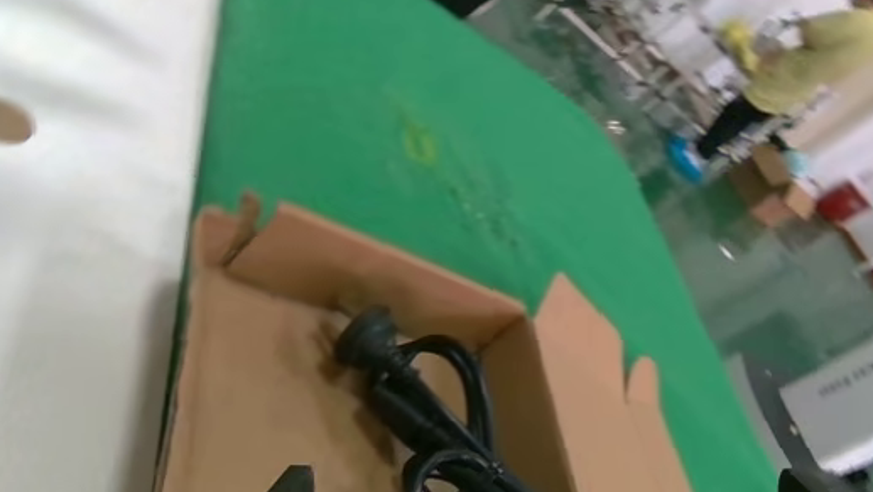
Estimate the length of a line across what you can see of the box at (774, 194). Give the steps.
Physical size ≈ 58.5 cm
Edges: (746, 159), (792, 217)
Apparent size = sqrt((792 - 746)^2 + (217 - 159)^2) = 74 px
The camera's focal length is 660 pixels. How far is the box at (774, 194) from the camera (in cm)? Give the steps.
Distance from the camera = focal length * physical size / apparent size = 660 * 58.5 / 74 = 521.8 cm
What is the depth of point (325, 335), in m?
0.354
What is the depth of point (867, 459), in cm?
214.0
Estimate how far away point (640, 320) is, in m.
0.657
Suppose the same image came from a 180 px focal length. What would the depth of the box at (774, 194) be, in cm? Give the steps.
Distance from the camera = focal length * physical size / apparent size = 180 * 58.5 / 74 = 142.3 cm
